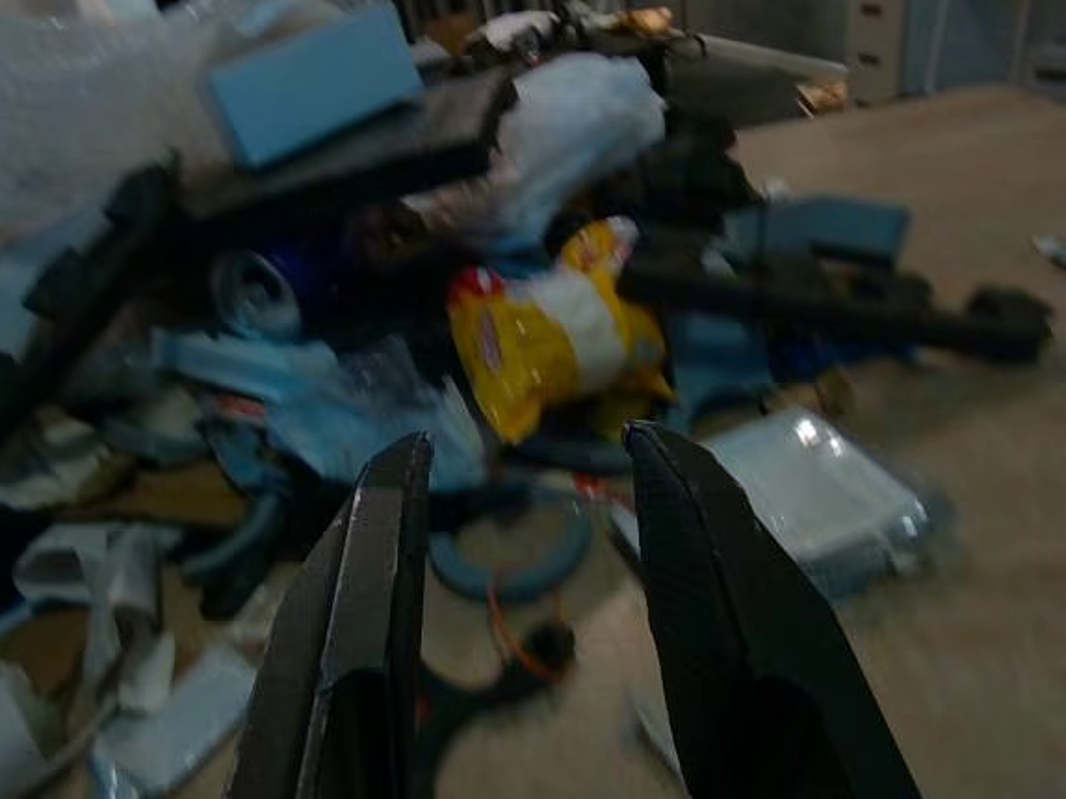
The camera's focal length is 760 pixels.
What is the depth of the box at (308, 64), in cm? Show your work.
Physical size ≈ 9.7 cm
Edges: (215, 106), (400, 24)
Size in pixels = √((400 − 215)² + (106 − 24)²) = 202 px
Depth = focal length × physical size / size in pixels = 760 × 9.7 / 202 = 36.5 cm
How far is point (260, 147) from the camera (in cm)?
35.4
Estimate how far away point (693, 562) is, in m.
0.083
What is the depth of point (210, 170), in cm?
38.2
